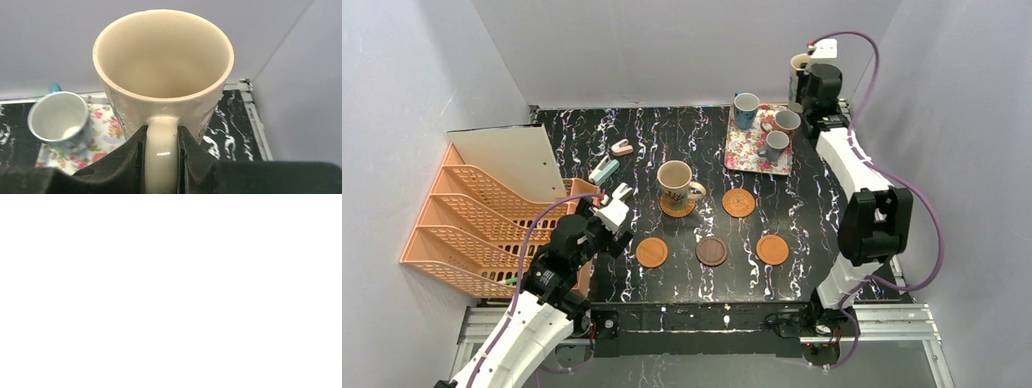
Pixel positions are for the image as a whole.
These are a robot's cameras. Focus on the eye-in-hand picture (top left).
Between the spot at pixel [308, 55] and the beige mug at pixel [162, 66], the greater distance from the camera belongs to the spot at pixel [308, 55].
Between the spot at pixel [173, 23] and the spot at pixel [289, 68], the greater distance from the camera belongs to the spot at pixel [289, 68].
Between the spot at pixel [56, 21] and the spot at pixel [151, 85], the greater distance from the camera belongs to the spot at pixel [56, 21].
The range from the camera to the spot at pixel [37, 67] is 0.40 m.
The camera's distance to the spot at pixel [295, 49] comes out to 0.41 m.
